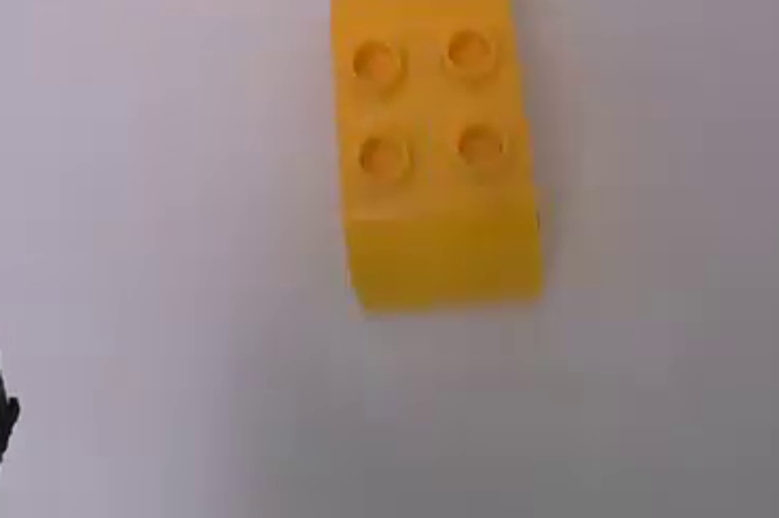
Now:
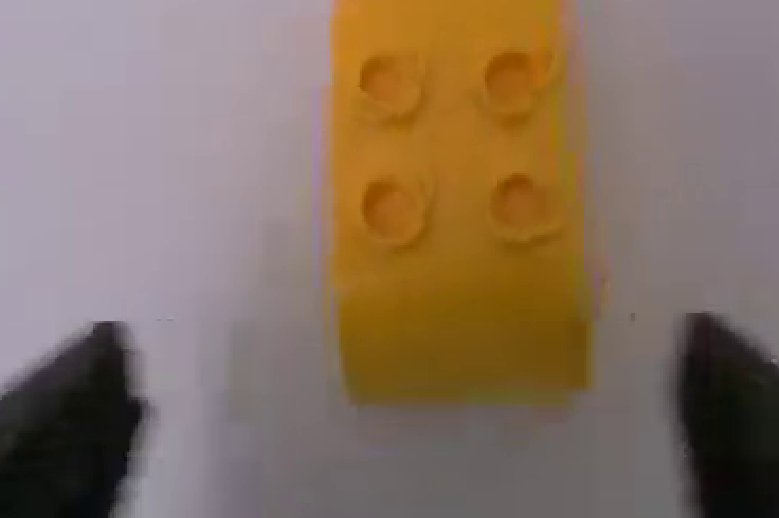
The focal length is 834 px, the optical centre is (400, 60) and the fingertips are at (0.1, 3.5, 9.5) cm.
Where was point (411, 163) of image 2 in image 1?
[396, 122]
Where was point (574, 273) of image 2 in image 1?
[530, 197]
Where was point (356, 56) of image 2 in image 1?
[349, 42]
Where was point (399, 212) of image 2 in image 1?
[389, 160]
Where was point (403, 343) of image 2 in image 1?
[398, 259]
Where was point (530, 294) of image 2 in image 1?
[493, 214]
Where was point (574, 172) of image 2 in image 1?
[526, 121]
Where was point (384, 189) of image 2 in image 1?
[376, 143]
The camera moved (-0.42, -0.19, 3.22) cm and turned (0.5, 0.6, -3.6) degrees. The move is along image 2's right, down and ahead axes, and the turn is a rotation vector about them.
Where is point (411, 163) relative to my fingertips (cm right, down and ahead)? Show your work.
Match in image 1: (396, 122)
Lens distortion: small
With the camera's turn undone = (396, 122) rotated by (-0.5, -0.6, 3.6) degrees = (383, 129)
Disparity in y = 129 - 163 = -34 px
Pixels from centre = 129 - 60 = 69 px
Depth = (focal length × move down - pixels from centre × move ahead) / disparity = (834 × (-0.19) - 69 × 3.22) / (-34) = (-158.46 - 222.18) / (-34) = -380.64 / (-34) = 11.2 cm
Right of the camera = (x - centre x) × depth / focal length = (411 - 400) × 11.2 / 834 = 0.1 cm
Down from the camera = (y - centre y) × depth / focal length = (163 - 60) × 11.2 / 834 = 1.4 cm
Offset = (right, down, depth) - fingertips = (0.1, 1.4, 11.2) - (0.1, 3.5, 9.5) = (0.0, -2.1, 1.7) cm
Between the fingers? no
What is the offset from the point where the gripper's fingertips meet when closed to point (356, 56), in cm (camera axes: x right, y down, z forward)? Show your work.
Match in image 1: (349, 42)
Lens distortion: small
With the camera's turn undone = (349, 42) rotated by (-0.5, -0.6, 3.6) degrees = (341, 46)
Disparity in x = 341 - 356 = -15 px
Pixels from centre = 341 - 400 = -59 px
Depth = (focal length × move right - pixels from centre × move ahead) / disparity = (834 × (-0.42) - (-59) × 3.22) / (-15) = (-350.28 - (-189.98)) / (-15) = -160.3 / (-15) = 10.7 cm
Right of the camera = (x - centre x) × depth / focal length = (356 - 400) × 10.7 / 834 = -0.6 cm
Down from the camera = (y - centre y) × depth / focal length = (56 - 60) × 10.7 / 834 = -0.1 cm
Offset = (right, down, depth) - fingertips = (-0.6, -0.1, 10.7) - (0.1, 3.5, 9.5) = (-0.7, -3.6, 1.2) cm
Between the fingers? no
